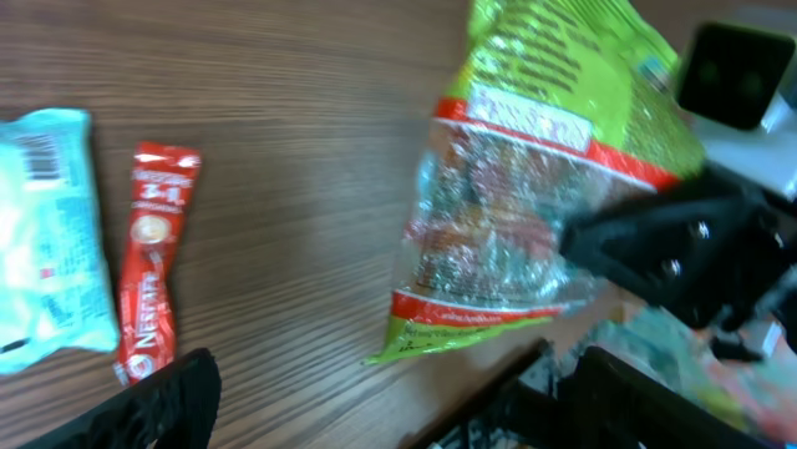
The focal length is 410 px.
<question>Please estimate how far the teal packet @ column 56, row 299 lies ahead of the gripper tips along its pointing axis.
A. 19.9 cm
B. 4.6 cm
C. 9.5 cm</question>
<answer>C. 9.5 cm</answer>
<question>The teal packet, left or right of the fingertips, and how much?
A. right by 17.4 cm
B. left by 17.4 cm</question>
<answer>B. left by 17.4 cm</answer>
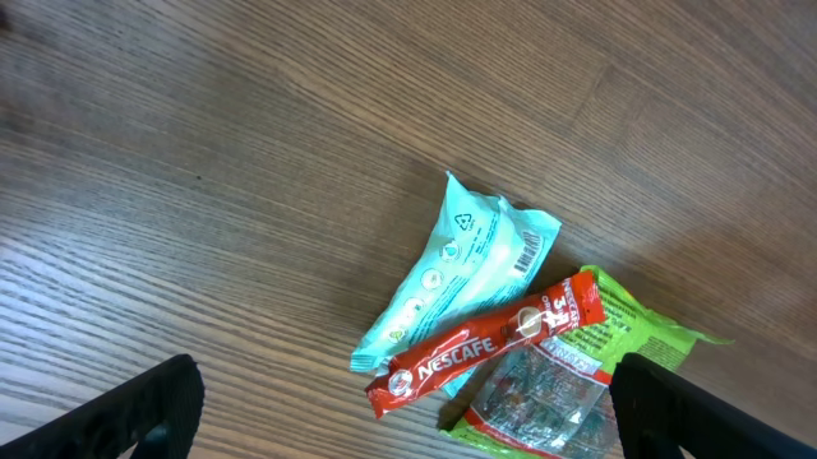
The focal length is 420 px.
<question>Please estimate how far the green packet @ column 540, row 413 lies ahead of the gripper tips along its pointing axis.
A. 38.4 cm
B. 13.1 cm
C. 26.8 cm
D. 18.7 cm</question>
<answer>B. 13.1 cm</answer>
<question>The teal packet @ column 492, row 240, left or right of the fingertips, and how much?
A. left by 4.6 cm
B. right by 4.6 cm</question>
<answer>B. right by 4.6 cm</answer>
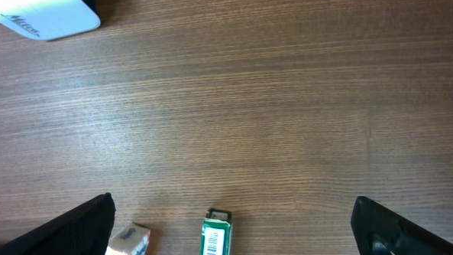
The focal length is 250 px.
<question>Please estimate how far the white scanner lies ahead of the gripper tips along its pointing axis.
A. 17.6 cm
B. 9.0 cm</question>
<answer>A. 17.6 cm</answer>
<question>The green box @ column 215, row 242, left or right of the fingertips, and how much? Give it in centimetres.</question>
<answer>Left by 1.6 cm</answer>
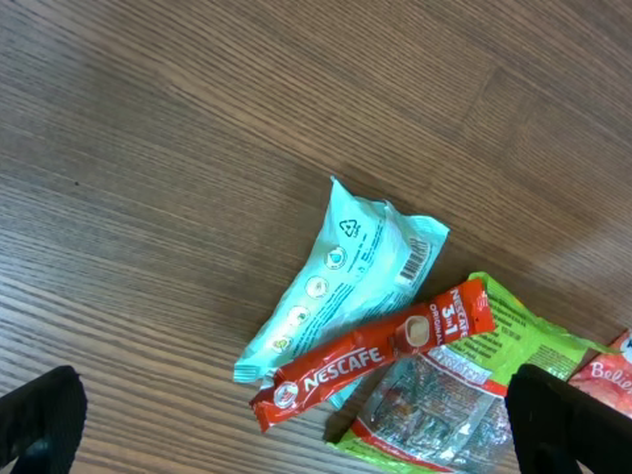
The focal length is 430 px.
<question>Please estimate how far the barcode @ column 419, row 245 lies ahead of the gripper tips along its pointing axis.
A. 9.1 cm
B. 5.7 cm
C. 23.1 cm
D. 14.5 cm</question>
<answer>D. 14.5 cm</answer>
<question>The barcode @ column 419, row 245, left or right of the fingertips, and how much?
A. right by 6.9 cm
B. left by 6.9 cm</question>
<answer>A. right by 6.9 cm</answer>
